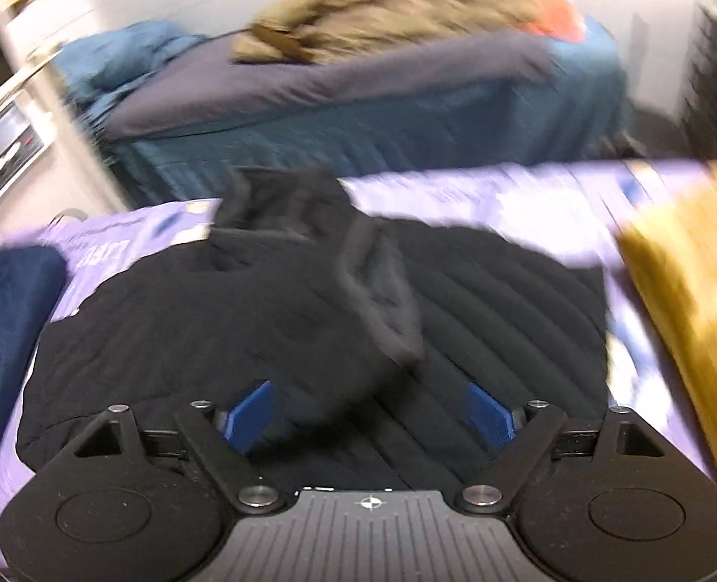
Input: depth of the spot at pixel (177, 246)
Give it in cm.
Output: 38.3 cm
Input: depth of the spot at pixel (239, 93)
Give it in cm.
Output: 81.5 cm
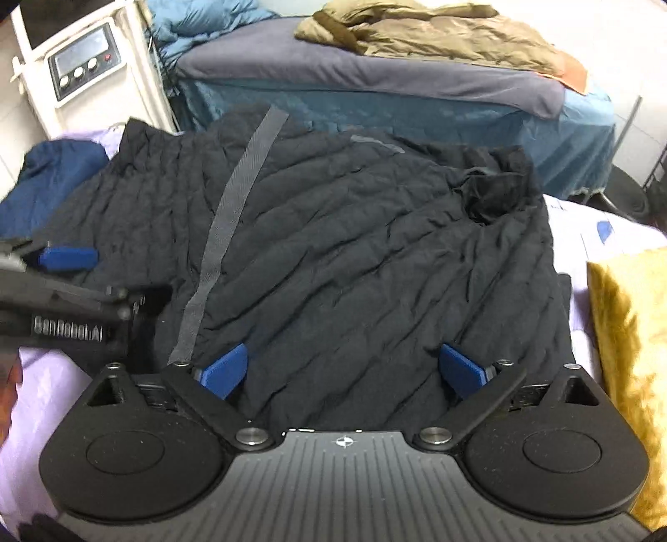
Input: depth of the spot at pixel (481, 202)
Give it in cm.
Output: 21.9 cm
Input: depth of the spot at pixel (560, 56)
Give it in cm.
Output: 47.1 cm
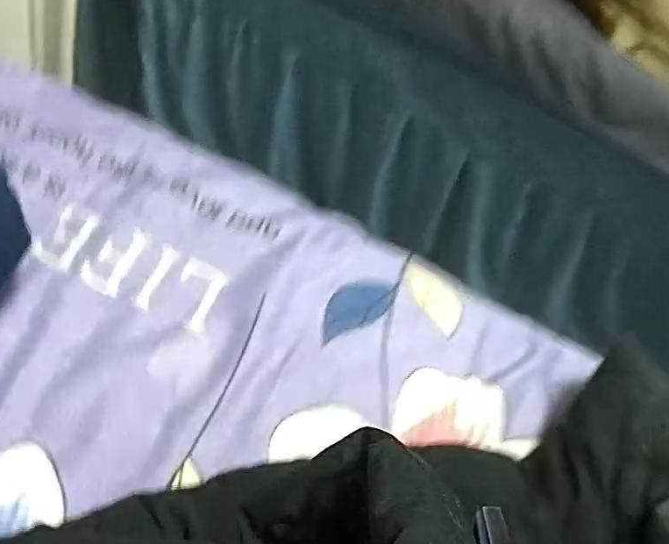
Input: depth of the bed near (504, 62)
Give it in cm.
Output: 70.5 cm
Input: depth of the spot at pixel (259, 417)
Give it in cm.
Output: 29.3 cm
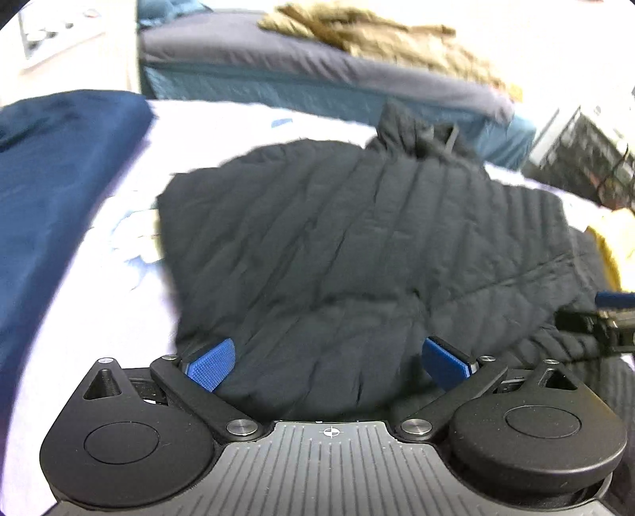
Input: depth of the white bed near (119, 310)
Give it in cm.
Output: 18.3 cm
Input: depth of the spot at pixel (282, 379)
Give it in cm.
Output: 13.5 cm
